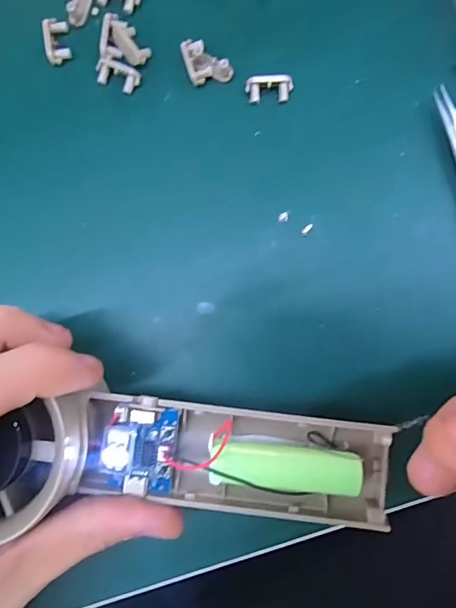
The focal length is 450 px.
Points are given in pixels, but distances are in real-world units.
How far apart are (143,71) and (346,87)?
8.8 cm

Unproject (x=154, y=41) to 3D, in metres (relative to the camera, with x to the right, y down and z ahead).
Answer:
(-0.032, -0.114, 0.196)

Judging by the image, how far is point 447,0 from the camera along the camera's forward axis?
0.191 meters

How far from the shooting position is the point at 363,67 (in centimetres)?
19.4

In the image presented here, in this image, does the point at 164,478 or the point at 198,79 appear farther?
the point at 198,79

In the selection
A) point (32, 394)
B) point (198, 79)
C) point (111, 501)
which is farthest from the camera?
point (198, 79)

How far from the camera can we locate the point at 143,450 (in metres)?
0.157

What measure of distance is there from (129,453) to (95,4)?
189mm

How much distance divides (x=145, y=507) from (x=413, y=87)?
197mm

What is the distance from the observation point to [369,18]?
195 millimetres

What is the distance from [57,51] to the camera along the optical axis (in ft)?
0.636

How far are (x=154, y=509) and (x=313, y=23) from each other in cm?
20.5

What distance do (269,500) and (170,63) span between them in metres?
0.182

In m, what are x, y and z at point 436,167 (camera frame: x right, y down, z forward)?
(0.088, -0.058, 0.190)

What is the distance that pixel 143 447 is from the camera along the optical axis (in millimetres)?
158

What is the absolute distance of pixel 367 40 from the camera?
195 mm

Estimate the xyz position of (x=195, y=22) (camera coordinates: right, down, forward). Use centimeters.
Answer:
(-1.4, -12.3, 19.7)

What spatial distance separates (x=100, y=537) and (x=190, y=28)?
0.672ft

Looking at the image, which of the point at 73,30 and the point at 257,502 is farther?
the point at 73,30

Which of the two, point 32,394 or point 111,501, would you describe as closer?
point 32,394

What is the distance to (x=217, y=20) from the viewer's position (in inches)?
7.76

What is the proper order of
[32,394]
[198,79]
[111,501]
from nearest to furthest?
1. [32,394]
2. [111,501]
3. [198,79]

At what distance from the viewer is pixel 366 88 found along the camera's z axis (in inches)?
7.63
